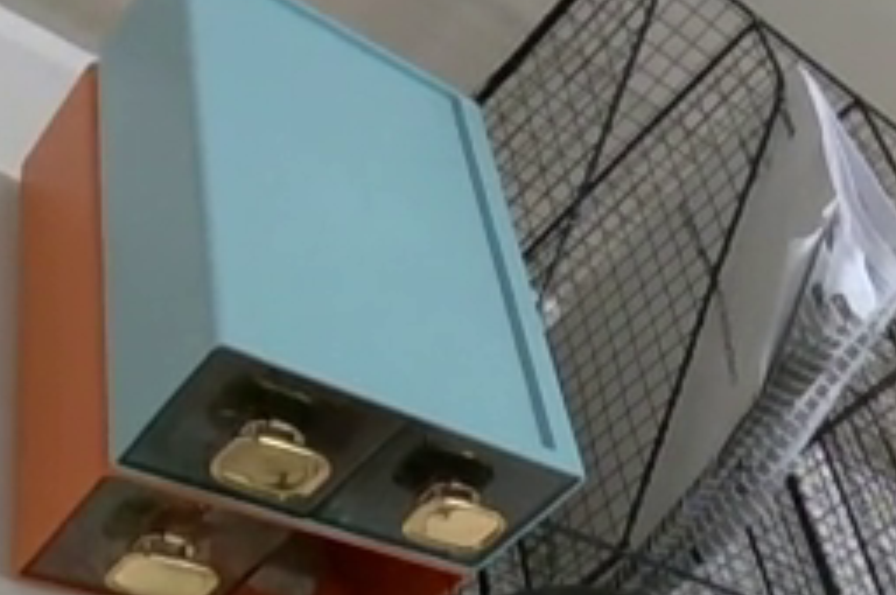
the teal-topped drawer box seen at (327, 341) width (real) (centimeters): 17.2
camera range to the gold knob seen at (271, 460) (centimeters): 45.9
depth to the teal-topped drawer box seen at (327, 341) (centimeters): 46.7
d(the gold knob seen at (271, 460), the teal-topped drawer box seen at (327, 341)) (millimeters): 45
